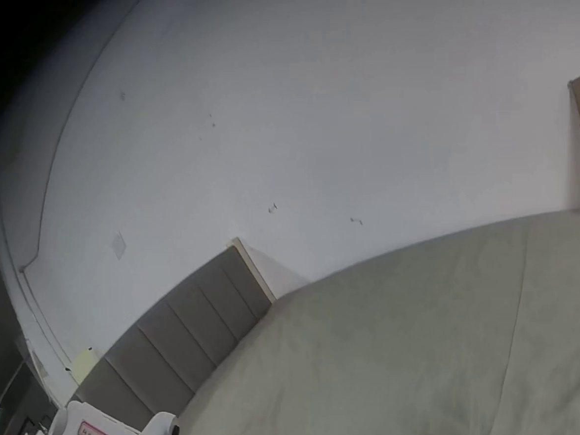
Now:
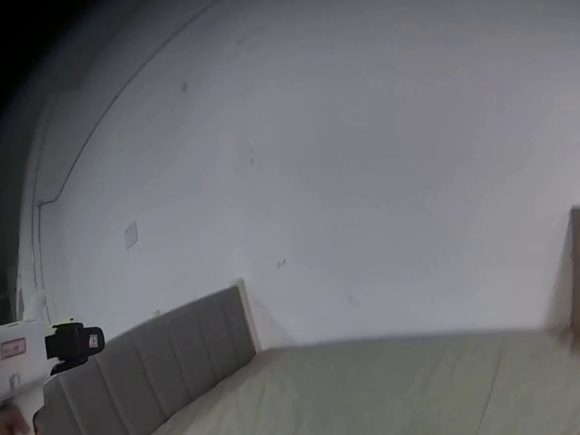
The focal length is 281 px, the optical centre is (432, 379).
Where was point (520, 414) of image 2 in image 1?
[563, 288]
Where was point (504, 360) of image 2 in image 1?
[531, 242]
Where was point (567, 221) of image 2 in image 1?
[568, 96]
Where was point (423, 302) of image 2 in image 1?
[431, 205]
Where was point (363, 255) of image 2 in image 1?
[354, 173]
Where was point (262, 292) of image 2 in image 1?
[261, 243]
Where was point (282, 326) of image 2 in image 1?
[290, 269]
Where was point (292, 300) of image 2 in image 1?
[293, 241]
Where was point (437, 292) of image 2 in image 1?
[443, 191]
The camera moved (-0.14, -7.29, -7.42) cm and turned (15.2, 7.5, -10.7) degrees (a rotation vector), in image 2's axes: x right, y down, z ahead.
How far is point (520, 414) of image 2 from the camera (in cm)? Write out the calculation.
Match in image 1: (563, 288)
Lens distortion: too large to triangulate
Depth ≈ 59.9 cm
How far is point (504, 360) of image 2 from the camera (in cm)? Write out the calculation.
Match in image 1: (531, 242)
Lens distortion: too large to triangulate
Depth ≈ 86.3 cm
